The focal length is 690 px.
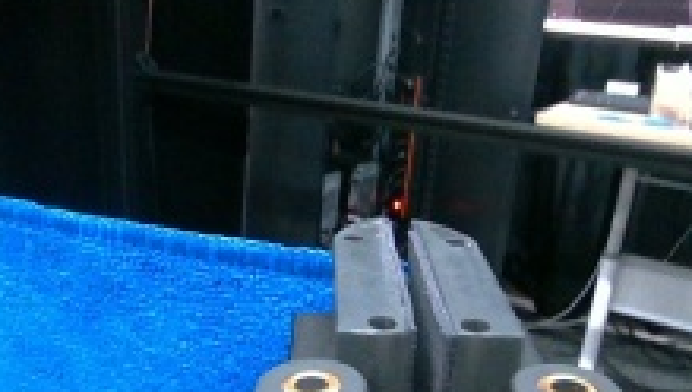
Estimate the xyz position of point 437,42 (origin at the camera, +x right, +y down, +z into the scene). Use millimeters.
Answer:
(268, -444, 2060)

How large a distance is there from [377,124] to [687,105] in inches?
21.27

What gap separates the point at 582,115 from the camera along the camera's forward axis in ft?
4.272

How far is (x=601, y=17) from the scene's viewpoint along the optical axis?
4.930 feet

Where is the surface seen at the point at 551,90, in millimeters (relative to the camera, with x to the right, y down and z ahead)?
(599, -305, 2038)

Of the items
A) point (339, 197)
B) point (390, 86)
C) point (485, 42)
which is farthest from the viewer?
point (390, 86)

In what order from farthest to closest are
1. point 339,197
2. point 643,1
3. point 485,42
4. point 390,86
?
1. point 390,86
2. point 339,197
3. point 485,42
4. point 643,1

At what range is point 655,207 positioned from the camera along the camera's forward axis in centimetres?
184.8

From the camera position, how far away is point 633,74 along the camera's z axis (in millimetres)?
1882

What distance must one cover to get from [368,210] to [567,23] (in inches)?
33.26

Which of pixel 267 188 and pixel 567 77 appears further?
pixel 567 77

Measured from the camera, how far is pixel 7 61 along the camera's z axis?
1403 mm

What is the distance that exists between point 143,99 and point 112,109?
0.238 feet

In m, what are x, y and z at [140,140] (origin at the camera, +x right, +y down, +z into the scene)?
(-0.473, -0.124, 1.596)

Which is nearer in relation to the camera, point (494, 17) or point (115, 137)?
point (115, 137)

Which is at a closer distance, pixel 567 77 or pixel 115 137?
pixel 115 137

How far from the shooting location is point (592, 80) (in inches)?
77.14

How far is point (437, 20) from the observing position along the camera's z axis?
6.714ft

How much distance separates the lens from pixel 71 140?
156.1 centimetres

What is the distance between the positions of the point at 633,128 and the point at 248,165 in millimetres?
855

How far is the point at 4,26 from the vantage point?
138.5 cm

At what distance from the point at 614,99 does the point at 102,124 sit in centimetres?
111.2

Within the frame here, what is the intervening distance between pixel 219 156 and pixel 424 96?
2.419ft
